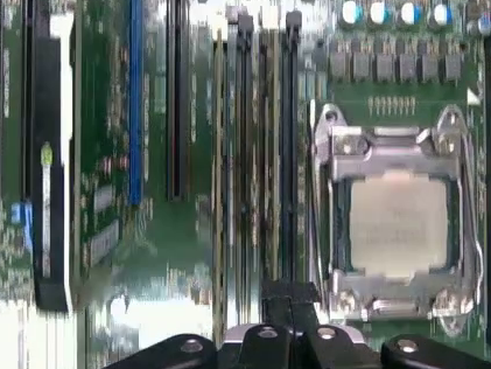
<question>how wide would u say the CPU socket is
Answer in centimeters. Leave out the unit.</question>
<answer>7.3</answer>
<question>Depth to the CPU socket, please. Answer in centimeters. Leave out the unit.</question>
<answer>20.1</answer>
